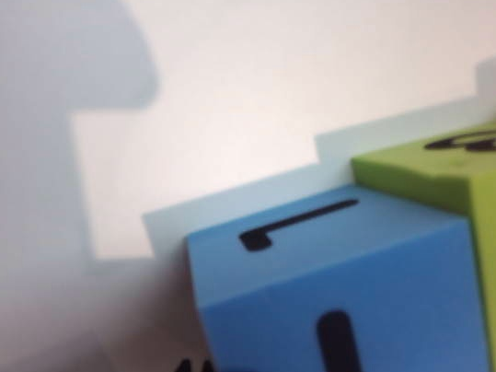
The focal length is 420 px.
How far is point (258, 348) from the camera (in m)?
0.071
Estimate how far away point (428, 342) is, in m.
0.076
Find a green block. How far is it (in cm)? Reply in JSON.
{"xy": [466, 171], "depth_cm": 7.5}
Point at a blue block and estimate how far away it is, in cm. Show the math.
Position in the image: (337, 296)
Opposite edges: (206, 334), (479, 300)
Apparent size = √((479 - 206)² + (334 - 300)²) = 275 px
True size ≈ 5.0 cm
Distance from the camera = focal length · true size / apparent size = 420 · 5.0 / 275 = 7.6 cm
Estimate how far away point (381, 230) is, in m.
0.079
